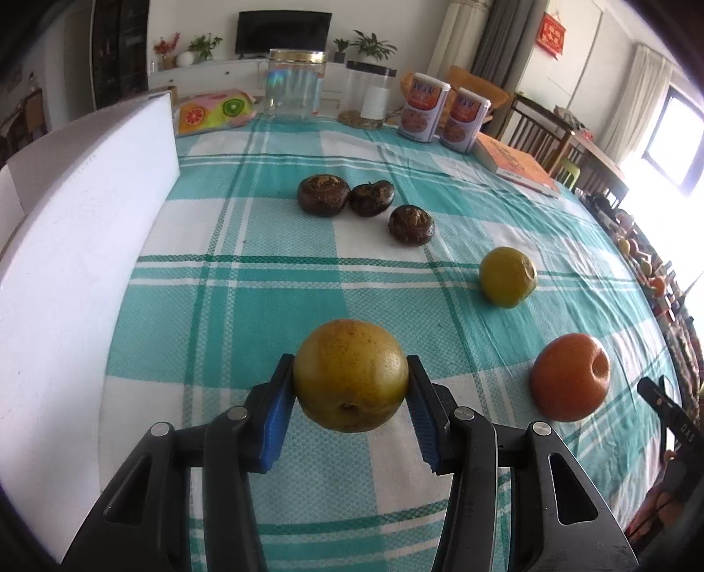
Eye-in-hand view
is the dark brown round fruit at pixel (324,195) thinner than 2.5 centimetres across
Nope.
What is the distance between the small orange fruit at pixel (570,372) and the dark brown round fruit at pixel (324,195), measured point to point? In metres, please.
It comes to 0.233 metres.
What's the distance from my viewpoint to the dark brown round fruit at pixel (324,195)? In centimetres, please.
I'd estimate 21.9 centimetres.
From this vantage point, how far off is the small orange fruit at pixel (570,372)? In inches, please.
Approximately 5.1 inches.
